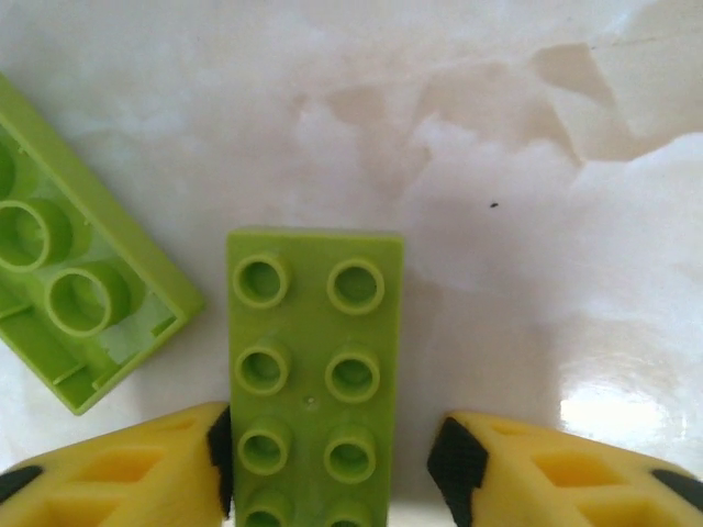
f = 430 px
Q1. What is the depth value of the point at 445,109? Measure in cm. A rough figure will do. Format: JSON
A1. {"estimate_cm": 8}

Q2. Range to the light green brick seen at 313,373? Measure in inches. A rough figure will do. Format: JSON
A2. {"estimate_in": 3}

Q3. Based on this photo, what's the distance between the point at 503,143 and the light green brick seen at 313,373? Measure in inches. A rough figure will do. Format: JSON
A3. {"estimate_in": 2}

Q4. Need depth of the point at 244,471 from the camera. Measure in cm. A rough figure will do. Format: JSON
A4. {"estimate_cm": 8}

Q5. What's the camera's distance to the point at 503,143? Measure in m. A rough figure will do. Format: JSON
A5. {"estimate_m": 0.08}

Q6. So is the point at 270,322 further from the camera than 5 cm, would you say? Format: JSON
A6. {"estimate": true}

